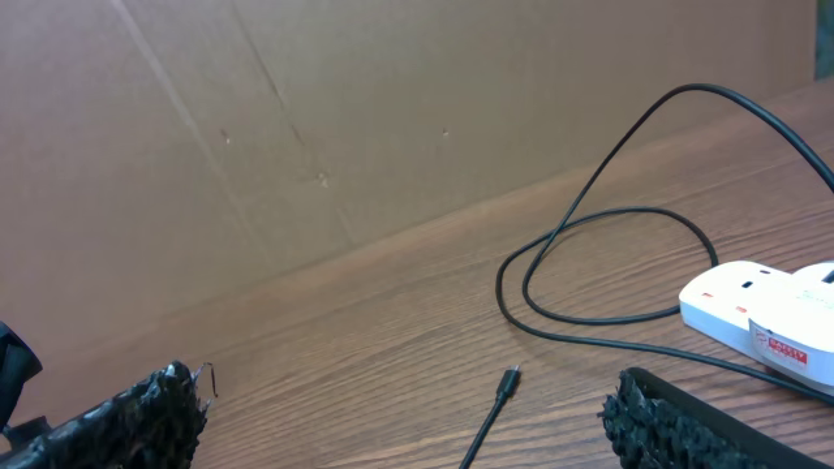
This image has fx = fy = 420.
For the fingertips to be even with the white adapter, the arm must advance 13.7 centimetres.
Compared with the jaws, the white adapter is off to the right.
